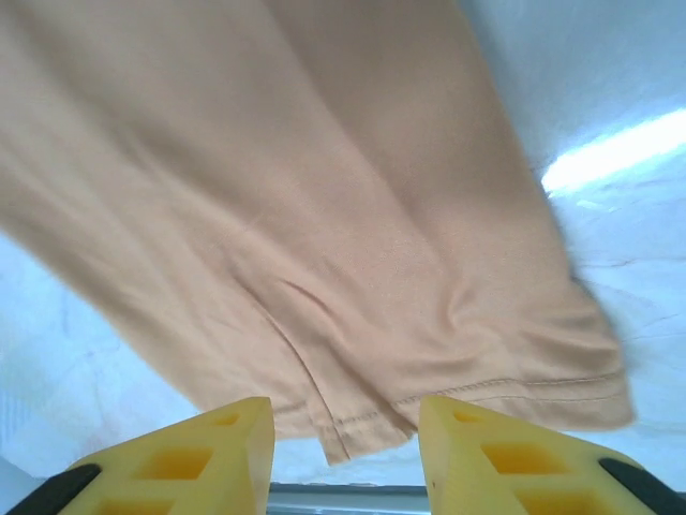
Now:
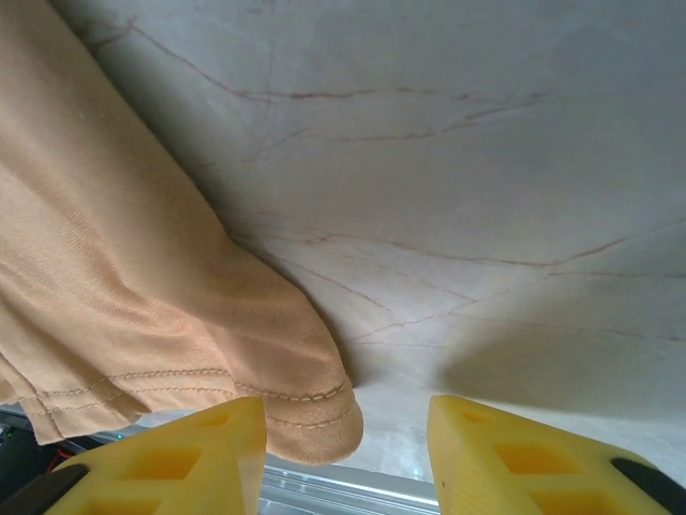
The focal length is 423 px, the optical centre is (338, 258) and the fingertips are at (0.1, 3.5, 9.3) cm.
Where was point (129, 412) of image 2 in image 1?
[407, 430]
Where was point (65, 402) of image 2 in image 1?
[358, 426]
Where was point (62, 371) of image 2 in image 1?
[363, 399]
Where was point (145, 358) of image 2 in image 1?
[428, 382]
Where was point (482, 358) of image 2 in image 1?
out of view
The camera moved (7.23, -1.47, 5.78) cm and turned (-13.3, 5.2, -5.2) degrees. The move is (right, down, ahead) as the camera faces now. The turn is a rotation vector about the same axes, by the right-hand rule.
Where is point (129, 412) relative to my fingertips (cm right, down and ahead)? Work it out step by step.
In image 1: (407, 430)
Lens distortion: small
Without the rotation = (407, 430) rotated by (13.3, -5.2, 5.2) degrees = (354, 326)
Parallax in x = 354 - 129 = 225 px
Pixels from centre = 354 - 338 = 16 px
Depth = (focal length × move right - pixels from centre × move ahead) / parallax = (423 × 7.23 - 16 × 5.78) / 225 = (3058.29 - 92.48) / 225 = 2965.81 / 225 = 13.2 cm
Right of the camera = (x - centre x) × depth / focal length = (129 - 338) × 13.2 / 423 = -6.5 cm
Down from the camera = (y - centre y) × depth / focal length = (412 - 258) × 13.2 / 423 = 4.8 cm
Offset = (right, down, depth) - fingertips = (-6.5, 4.8, 13.2) - (0.1, 3.5, 9.3) = (-6.6, 1.3, 3.9) cm
Between the fingers? no
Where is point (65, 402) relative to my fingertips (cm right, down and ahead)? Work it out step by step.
In image 1: (358, 426)
Lens distortion: small
Without the rotation = (358, 426) rotated by (13.3, -5.2, 5.2) degrees = (309, 320)
Parallax in x = 309 - 65 = 244 px
Pixels from centre = 309 - 338 = -29 px
Depth = (focal length × move right - pixels from centre × move ahead) / parallax = (423 × 7.23 - (-29) × 5.78) / 244 = (3058.29 - (-167.62)) / 244 = 3225.91 / 244 = 13.2 cm
Right of the camera = (x - centre x) × depth / focal length = (65 - 338) × 13.2 / 423 = -8.5 cm
Down from the camera = (y - centre y) × depth / focal length = (402 - 258) × 13.2 / 423 = 4.5 cm
Offset = (right, down, depth) - fingertips = (-8.5, 4.5, 13.2) - (0.1, 3.5, 9.3) = (-8.6, 1.0, 3.9) cm
Between the fingers? no
